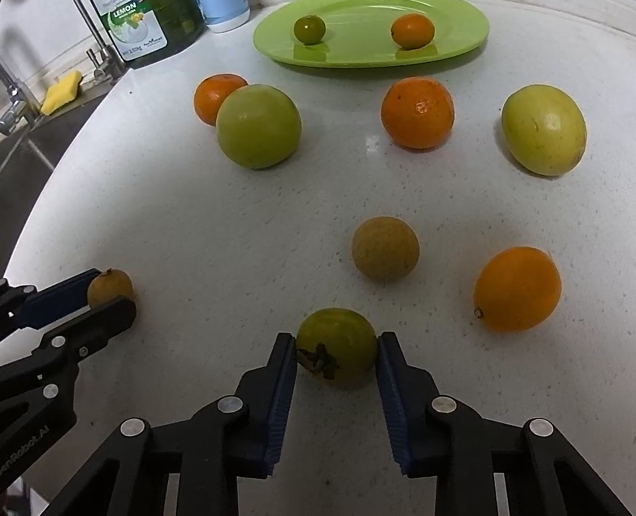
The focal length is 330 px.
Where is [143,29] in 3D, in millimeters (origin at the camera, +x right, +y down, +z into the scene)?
(-213, -269, 287)

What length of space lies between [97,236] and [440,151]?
0.757ft

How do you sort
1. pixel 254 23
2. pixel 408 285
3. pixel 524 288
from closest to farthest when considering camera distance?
pixel 524 288, pixel 408 285, pixel 254 23

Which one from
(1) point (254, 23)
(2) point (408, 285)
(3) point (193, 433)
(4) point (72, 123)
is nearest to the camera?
(3) point (193, 433)

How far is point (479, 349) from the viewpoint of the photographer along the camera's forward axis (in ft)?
0.398

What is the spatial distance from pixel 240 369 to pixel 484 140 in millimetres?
182

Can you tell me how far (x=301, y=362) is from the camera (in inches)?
4.38

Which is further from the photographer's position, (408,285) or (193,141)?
(193,141)

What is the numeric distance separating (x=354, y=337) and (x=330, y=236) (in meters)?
0.065

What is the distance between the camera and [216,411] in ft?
0.240

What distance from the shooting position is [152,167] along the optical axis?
0.717ft

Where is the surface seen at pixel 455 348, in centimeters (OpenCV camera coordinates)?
(5.6, 3.7, 12.4)

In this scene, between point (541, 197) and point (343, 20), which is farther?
point (343, 20)

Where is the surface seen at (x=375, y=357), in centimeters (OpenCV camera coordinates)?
(2.0, 3.5, 11.1)

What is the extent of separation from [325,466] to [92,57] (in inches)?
20.40

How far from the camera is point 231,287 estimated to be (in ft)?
0.516

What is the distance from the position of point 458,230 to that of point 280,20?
284mm

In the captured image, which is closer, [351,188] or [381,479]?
[381,479]

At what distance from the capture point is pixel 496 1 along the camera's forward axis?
0.932ft

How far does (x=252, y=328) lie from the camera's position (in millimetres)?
145

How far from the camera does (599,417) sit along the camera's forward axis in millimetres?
92

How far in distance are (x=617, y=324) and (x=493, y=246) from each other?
0.078 metres

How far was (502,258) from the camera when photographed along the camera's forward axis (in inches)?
4.44
